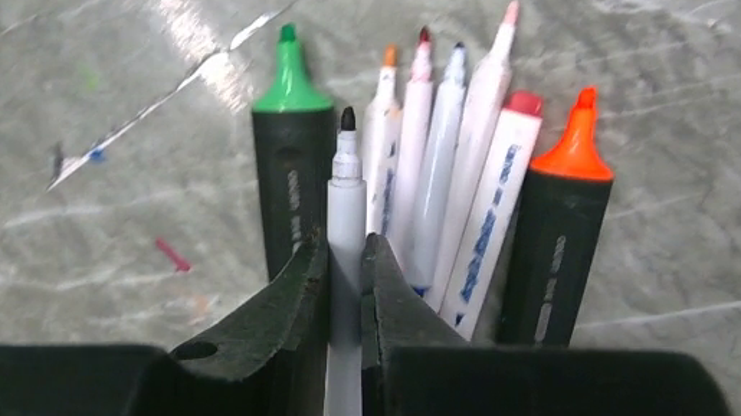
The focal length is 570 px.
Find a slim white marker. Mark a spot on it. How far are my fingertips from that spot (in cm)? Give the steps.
Where the fingertips would meet: at (347, 247), depth ≈ 14.9 cm
Slim white marker: at (489, 82), depth ≈ 17.8 cm
Ahead = object depth − fingertip depth = 17.8 − 14.9 = 2.9 cm
Right of the fingertips ≈ 4.4 cm
Down from the fingertips ≈ -4.8 cm
Distance = √(ahead² + right² + down²) = √(2.9² + 4.4² + (-4.8)²) = 7.1 cm
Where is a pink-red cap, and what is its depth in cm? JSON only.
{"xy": [521, 101], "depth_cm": 17.9}
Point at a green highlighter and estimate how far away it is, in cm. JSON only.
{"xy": [294, 118], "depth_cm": 17.9}
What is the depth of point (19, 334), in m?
0.222
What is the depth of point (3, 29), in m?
0.197
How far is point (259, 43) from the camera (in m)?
0.192
